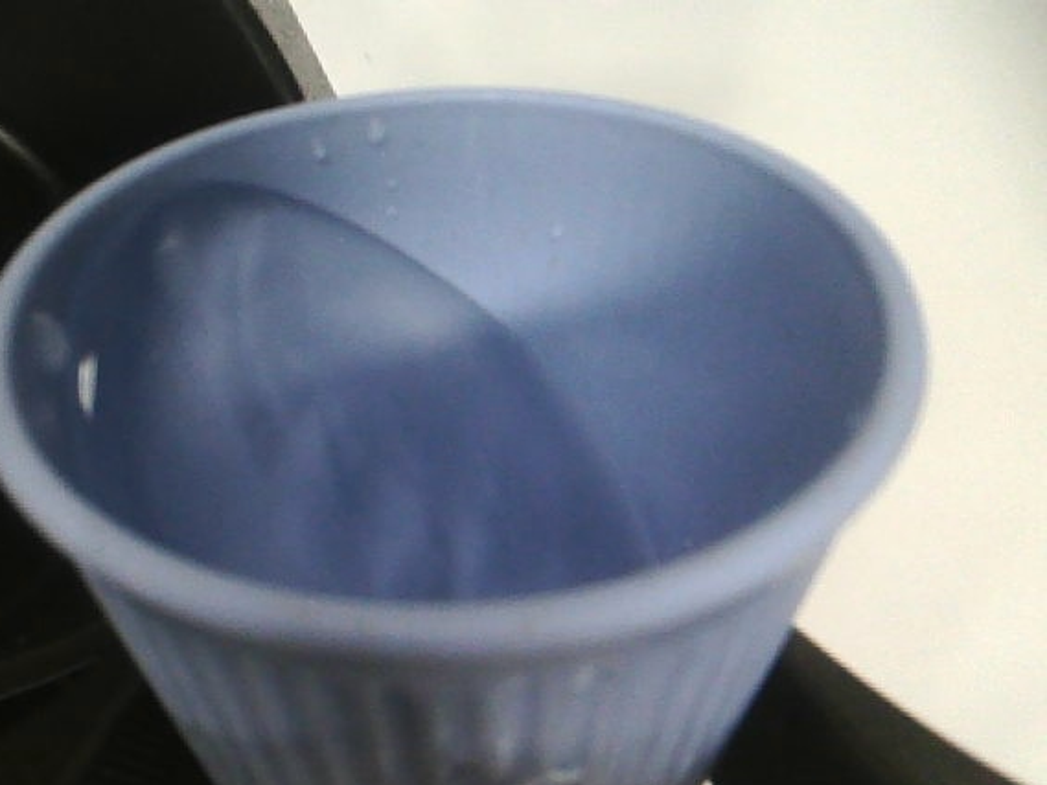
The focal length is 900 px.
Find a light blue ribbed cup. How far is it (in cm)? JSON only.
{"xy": [709, 313], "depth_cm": 10.3}
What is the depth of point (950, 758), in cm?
7.7
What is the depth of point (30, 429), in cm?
7.1
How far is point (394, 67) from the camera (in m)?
0.396
